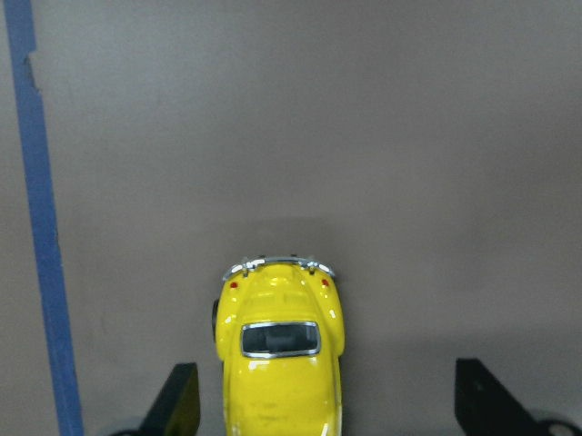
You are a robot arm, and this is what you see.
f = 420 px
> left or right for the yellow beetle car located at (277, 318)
left
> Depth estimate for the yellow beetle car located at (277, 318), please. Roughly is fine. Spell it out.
fourteen centimetres
